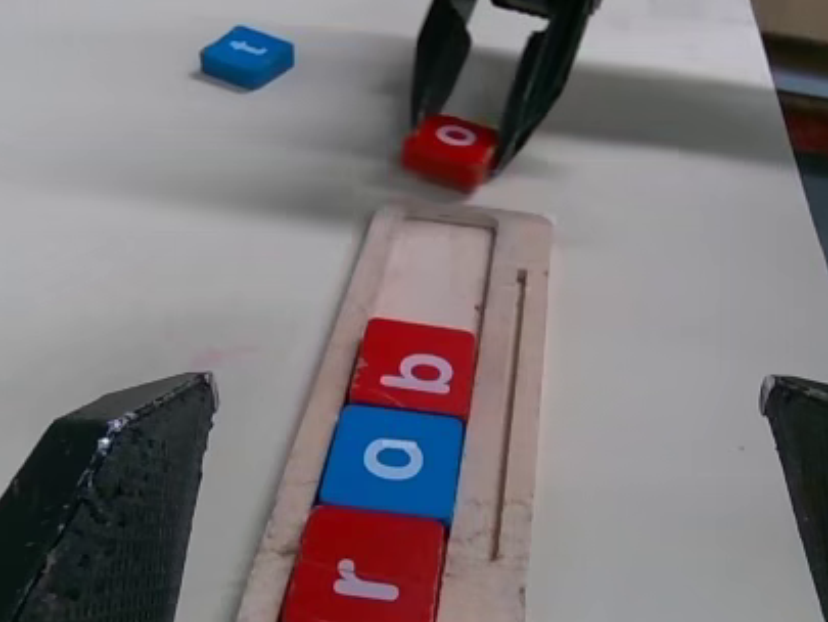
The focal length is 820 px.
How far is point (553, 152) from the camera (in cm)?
32.1
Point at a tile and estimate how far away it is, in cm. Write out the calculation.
Location: (364, 582)
Endpoints: (294, 569), (437, 593)
Size in pixels = sqrt((437 - 294)**2 + (593 - 569)**2) = 145 px
Real size ~ 3.1 cm
Distance = focal length * real size / size in pixels = 820 * 3.1 / 145 = 17.5 cm
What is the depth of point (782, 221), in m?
0.298
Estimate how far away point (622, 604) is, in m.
0.181
